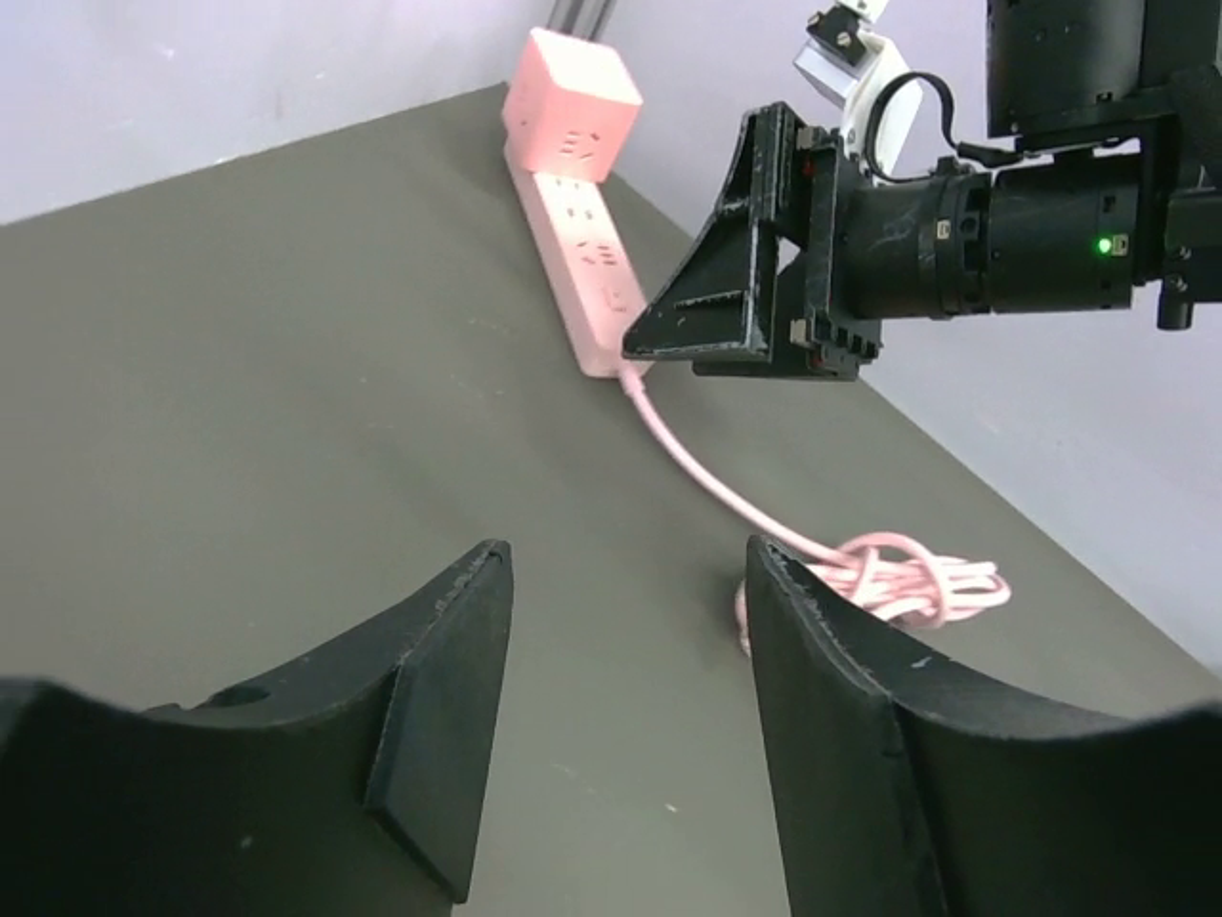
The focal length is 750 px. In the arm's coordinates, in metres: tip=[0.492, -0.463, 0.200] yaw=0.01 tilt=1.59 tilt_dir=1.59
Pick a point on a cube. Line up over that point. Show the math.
Cube: at (569, 109)
Spot straight below the gripper: (442, 798)
Offset right in the image ≈ -0.004 m
Offset up in the image ≈ 0.363 m
Image right, in the arm's axes = (cos(yaw), sin(yaw)) = (cos(0.01), sin(0.01)) = (1.000, 0.010)
Image up, in the arm's axes = (-sin(yaw), cos(yaw)) = (-0.010, 1.000)
Move = offset right × image right + offset up × image up = -0.004 × (1.000, 0.010) + 0.363 × (-0.010, 1.000) = (-0.008, 0.363) m
Target = tip + move = (0.492, -0.463) + (-0.008, 0.363) = (0.484, -0.100) m
Distance to move = √((-0.008)² + 0.363²) = 0.363 m
Lined up before the move (within 0.02 m)? 0.363 ≥ 0.02, so no
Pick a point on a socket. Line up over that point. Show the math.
Socket: at (596, 287)
Spot straight below the gripper: (442, 798)
Offset right in the image ≈ 0.035 m
Offset up in the image ≈ 0.270 m
Image right, in the arm's axes = (cos(yaw), sin(yaw)) = (cos(0.01), sin(0.01)) = (1.000, 0.010)
Image up, in the arm's axes = (-sin(yaw), cos(yaw)) = (-0.010, 1.000)
Move = offset right × image right + offset up × image up = 0.035 × (1.000, 0.010) + 0.270 × (-0.010, 1.000) = (0.032, 0.270) m
Target = tip + move = (0.492, -0.463) + (0.032, 0.270) = (0.524, -0.193) m
Distance to move = √(0.032² + 0.270²) = 0.272 m
Lined up before the move (within 0.02 m)? 0.272 ≥ 0.02, so no
